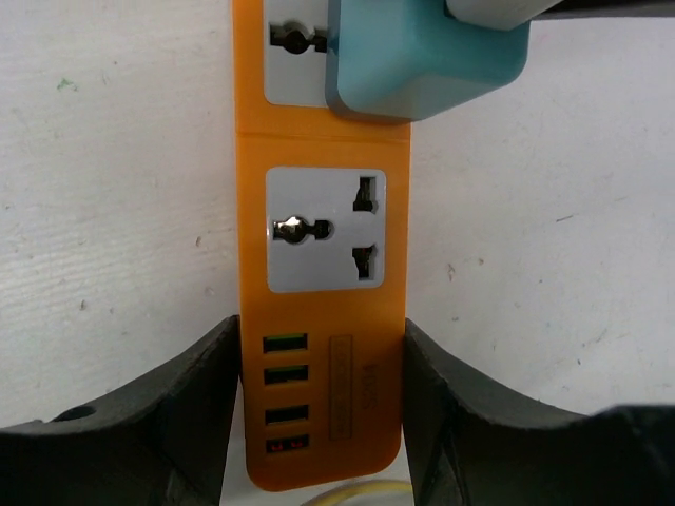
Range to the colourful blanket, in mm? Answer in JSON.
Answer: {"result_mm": null}
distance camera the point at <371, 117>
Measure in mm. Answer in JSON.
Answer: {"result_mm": 104}
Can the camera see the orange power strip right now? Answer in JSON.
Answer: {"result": true}
